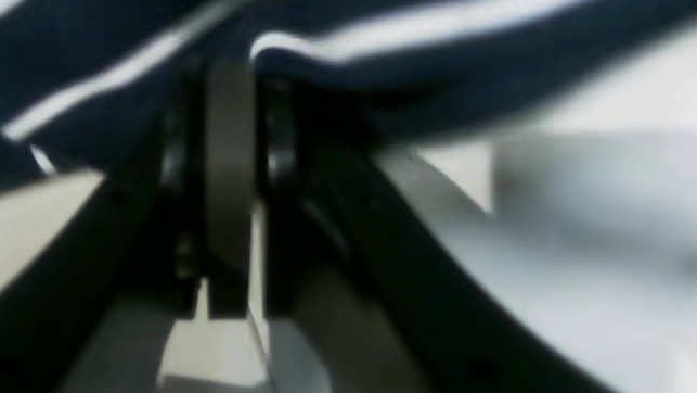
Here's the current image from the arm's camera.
Is the surface at <632, 157> nearer the camera than the surface at <240, 275>, or is it the reverse?

The surface at <240, 275>

How far is the surface at <486, 161> from the surface at <511, 78>? Measure in centimetres. Roughly is fine.

2 centimetres

Depth estimate for the surface at <511, 78>, please. Measure in centimetres. Roughly is fine.

11 centimetres

depth of the surface at <358, 17>
Measure in centimetres. Roughly is fine.

11 centimetres

What distance is the surface at <467, 50> from the camera at? Measure in centimetres. Roughly is fine.

11 centimetres

How far does the camera sit from the surface at <423, 244>? Measure in centimetres. Roughly is fine.

8 centimetres

If you stretched a string from the surface at <467, 50> straight to the surface at <240, 275>, how long would it be? Measure in centimetres. Roughly is fine.

5 centimetres

How far off is the surface at <486, 161> from whoever took this picture? Measure in centimetres. Roughly is fine.

12 centimetres

